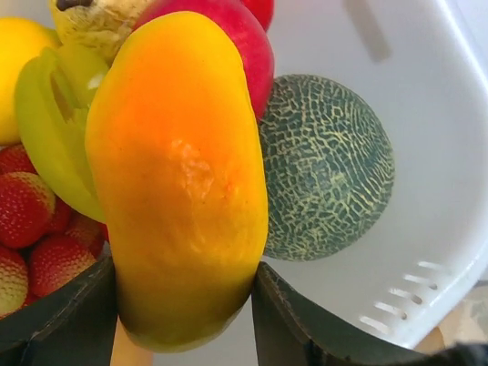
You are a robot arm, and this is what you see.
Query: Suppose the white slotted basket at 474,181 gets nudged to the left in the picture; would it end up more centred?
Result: yes
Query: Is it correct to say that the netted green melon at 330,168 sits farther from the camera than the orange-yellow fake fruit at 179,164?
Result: yes
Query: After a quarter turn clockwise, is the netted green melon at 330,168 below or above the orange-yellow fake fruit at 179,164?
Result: below
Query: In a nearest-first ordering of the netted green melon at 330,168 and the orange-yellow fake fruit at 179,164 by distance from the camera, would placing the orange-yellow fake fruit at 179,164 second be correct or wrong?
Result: wrong
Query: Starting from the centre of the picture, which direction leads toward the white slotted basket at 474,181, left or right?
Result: right
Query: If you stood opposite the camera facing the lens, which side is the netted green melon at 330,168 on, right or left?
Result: left
